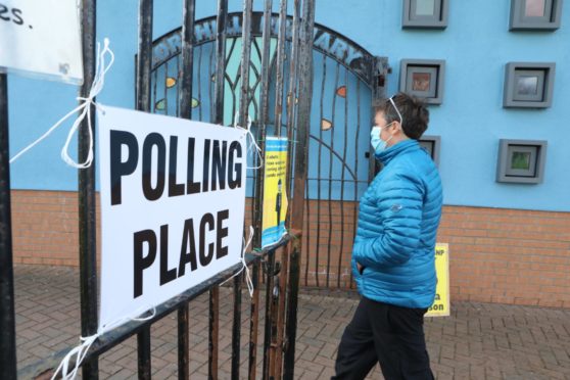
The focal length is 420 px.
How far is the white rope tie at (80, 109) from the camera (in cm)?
86.7
